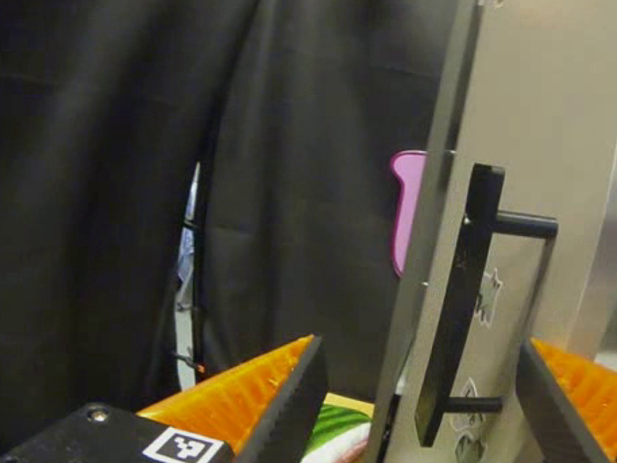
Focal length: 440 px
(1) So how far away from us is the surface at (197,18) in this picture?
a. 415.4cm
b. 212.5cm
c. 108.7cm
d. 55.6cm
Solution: d. 55.6cm
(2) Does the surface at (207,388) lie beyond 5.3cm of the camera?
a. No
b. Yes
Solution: b. Yes
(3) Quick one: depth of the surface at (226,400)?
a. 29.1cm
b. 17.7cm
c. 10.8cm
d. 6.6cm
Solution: c. 10.8cm
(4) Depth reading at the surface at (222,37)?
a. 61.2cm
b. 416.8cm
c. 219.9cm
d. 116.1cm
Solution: a. 61.2cm
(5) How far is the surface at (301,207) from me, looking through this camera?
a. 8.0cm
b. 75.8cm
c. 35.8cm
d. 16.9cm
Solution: b. 75.8cm
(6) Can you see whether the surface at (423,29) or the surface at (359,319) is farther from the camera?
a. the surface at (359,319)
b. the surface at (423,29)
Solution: a. the surface at (359,319)
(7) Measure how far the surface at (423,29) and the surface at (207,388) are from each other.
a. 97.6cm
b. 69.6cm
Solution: b. 69.6cm
